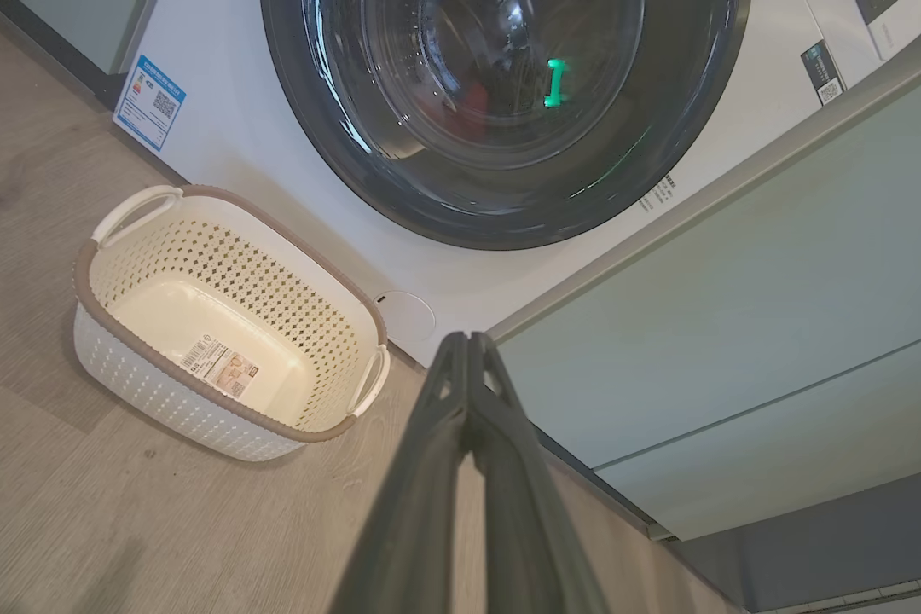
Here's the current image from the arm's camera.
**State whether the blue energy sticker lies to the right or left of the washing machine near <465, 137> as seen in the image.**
left

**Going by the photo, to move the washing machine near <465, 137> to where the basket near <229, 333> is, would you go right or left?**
left

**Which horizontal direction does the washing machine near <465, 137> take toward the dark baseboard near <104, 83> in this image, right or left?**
left

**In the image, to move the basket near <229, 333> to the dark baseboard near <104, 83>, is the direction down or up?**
up

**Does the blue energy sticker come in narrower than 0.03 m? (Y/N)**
N

